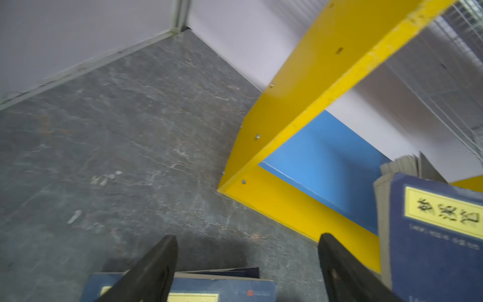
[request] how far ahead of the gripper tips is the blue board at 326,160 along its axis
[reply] Around 18.4 cm
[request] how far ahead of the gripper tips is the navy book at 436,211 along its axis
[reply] Around 6.7 cm
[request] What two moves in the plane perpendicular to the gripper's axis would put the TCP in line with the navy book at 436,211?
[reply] Right by 20.2 cm / down by 4.6 cm
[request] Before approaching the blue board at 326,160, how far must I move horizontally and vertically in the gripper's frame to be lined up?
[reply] Right by 14.0 cm / down by 5.7 cm
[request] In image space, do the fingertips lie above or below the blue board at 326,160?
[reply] Below
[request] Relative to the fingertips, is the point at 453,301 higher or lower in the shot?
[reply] Lower
